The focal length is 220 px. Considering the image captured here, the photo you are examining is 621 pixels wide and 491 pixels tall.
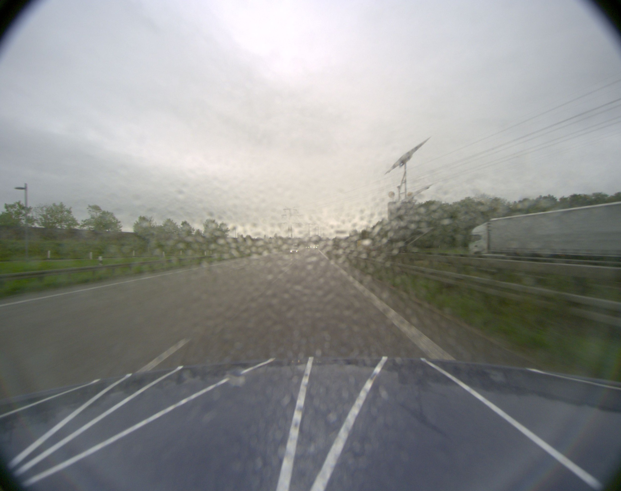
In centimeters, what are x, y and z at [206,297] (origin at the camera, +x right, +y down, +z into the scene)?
(-371, 175, 768)

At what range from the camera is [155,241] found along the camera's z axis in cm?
4707

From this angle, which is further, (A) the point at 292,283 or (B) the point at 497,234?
(B) the point at 497,234

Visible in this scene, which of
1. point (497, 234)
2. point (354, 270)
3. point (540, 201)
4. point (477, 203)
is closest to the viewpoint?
point (354, 270)

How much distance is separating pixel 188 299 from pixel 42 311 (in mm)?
4023

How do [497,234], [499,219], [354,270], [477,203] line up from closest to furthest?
[354,270], [497,234], [499,219], [477,203]

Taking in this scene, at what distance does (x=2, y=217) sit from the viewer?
4388cm

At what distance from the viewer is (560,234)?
14.3m

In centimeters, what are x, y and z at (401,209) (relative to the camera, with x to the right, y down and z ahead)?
(484, -204, 1173)

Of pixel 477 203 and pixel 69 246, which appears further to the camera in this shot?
pixel 477 203

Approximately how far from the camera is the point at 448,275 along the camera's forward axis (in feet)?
23.4

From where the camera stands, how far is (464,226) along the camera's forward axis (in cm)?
5950

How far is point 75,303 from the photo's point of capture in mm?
7472

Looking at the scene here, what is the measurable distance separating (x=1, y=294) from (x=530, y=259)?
30.1 m

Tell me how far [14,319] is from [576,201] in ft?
216

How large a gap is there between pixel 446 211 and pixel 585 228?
71.4 m

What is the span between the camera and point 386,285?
863 centimetres

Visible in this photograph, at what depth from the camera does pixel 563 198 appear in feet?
135

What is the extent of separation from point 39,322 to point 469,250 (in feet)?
175

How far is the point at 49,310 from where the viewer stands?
6666mm

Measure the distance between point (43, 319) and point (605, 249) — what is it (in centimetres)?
2415

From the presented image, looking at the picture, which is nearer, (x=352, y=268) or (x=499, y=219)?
(x=352, y=268)

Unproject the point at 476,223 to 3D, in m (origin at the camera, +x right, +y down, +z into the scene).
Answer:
(43.77, -6.61, 57.99)
